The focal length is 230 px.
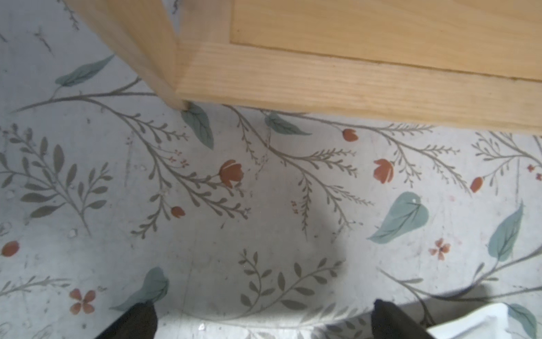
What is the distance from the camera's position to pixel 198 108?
0.110 meters

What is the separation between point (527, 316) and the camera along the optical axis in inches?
5.01

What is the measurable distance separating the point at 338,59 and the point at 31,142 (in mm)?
138

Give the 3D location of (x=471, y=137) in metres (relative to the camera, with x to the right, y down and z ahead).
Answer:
(0.105, -0.016, 0.128)

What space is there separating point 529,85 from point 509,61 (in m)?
0.013

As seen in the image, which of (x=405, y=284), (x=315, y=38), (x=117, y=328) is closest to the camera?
(x=117, y=328)

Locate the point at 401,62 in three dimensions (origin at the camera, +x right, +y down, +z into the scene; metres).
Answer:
(0.052, -0.040, 0.098)

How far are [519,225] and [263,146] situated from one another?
0.469 ft

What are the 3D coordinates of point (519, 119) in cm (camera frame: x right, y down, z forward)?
(10.4, -2.0, 10.3)

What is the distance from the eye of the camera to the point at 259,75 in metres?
0.090

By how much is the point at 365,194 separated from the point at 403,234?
28 millimetres

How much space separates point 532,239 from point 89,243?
22.6 cm

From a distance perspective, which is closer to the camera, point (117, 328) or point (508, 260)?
point (117, 328)

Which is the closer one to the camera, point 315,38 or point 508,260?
point 315,38

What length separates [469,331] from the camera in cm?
12.3

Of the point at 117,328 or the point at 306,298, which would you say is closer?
the point at 117,328

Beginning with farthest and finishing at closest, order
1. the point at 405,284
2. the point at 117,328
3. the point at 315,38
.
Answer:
the point at 405,284 → the point at 315,38 → the point at 117,328

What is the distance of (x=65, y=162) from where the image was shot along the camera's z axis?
0.333 ft

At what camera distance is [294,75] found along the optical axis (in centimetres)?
9.2

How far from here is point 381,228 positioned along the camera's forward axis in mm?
119

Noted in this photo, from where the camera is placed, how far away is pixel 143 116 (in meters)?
0.107

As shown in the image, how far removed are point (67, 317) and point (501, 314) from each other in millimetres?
219

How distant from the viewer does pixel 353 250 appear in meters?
0.116
